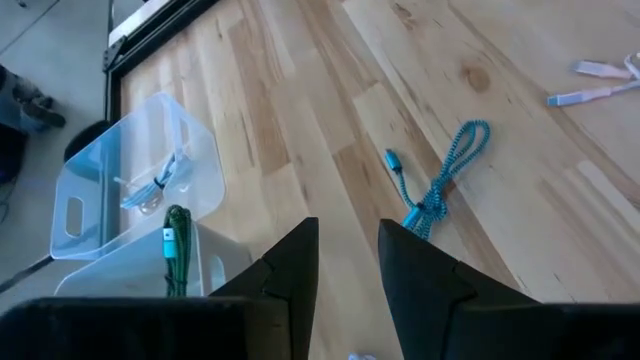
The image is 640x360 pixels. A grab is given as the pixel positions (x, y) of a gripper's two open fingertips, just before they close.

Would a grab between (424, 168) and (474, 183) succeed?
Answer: Yes

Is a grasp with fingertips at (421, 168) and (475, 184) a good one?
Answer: Yes

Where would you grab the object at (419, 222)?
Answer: [[427, 166], [472, 183]]

